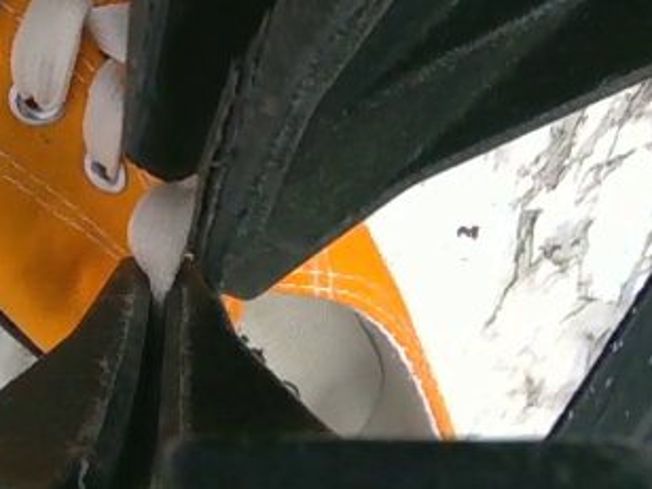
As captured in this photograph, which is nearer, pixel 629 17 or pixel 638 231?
pixel 629 17

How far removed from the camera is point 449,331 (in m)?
0.296

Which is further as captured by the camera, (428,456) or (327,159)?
(327,159)

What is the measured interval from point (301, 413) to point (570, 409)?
0.920 ft

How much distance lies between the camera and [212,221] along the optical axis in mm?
115

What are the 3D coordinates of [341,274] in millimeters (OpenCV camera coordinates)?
(2, 5, 173)

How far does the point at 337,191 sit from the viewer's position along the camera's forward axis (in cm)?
11.6

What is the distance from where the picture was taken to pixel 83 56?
0.144 metres

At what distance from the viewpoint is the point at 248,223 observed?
0.110 m

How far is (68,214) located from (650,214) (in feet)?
0.817

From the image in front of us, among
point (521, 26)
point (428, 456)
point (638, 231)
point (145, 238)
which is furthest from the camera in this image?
point (638, 231)

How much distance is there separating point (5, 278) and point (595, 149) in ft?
0.719

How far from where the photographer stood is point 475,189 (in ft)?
0.937

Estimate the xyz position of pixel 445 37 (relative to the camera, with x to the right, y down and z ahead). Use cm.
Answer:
(1.3, -2.2, 9.9)

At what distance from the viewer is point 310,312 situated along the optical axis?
208 mm

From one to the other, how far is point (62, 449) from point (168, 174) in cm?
6.7

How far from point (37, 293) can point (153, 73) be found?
0.063 metres

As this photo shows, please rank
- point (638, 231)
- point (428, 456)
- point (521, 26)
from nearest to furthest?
point (428, 456) < point (521, 26) < point (638, 231)

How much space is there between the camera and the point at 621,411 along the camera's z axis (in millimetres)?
371

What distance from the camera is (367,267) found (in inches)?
7.12

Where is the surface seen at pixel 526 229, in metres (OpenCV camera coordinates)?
(0.063, -0.005, 0.306)

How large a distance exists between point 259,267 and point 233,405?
0.034 meters
